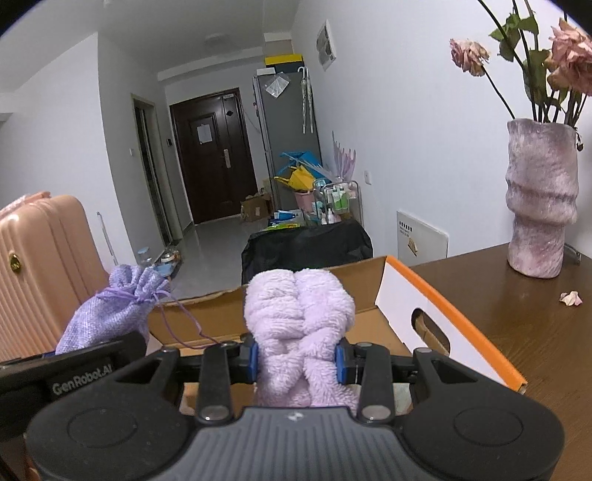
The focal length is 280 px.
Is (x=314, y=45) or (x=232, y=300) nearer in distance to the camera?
(x=232, y=300)

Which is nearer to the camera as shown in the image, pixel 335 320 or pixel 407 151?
pixel 335 320

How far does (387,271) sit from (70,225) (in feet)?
1.39

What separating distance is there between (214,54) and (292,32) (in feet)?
5.06

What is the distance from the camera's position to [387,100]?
109.5 cm

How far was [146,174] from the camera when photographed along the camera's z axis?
294.6cm

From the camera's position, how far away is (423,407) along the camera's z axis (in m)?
0.06

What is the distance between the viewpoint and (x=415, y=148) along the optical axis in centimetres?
100.3

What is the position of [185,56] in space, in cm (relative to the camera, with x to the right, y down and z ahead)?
(-164.9, -311.0, 293.6)

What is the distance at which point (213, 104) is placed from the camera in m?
3.77

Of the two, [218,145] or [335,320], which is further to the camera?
[218,145]

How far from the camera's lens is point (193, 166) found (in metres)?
4.12

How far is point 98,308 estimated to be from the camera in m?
0.15

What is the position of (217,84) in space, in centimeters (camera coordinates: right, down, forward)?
(-128.8, -296.9, 362.3)

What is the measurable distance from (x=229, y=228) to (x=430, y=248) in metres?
3.23

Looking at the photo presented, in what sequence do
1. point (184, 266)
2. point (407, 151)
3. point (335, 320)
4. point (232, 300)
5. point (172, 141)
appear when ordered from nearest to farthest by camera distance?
point (335, 320), point (232, 300), point (407, 151), point (184, 266), point (172, 141)

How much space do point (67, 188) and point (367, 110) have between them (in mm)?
2717

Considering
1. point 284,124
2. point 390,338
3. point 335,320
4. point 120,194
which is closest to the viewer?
point 335,320

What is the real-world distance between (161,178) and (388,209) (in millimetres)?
3246

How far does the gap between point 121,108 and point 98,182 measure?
36.11 inches

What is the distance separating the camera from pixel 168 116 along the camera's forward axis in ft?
12.16

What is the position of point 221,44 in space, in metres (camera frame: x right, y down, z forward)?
(-1.078, -3.181, 2.878)

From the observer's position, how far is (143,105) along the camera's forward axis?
2.76 metres
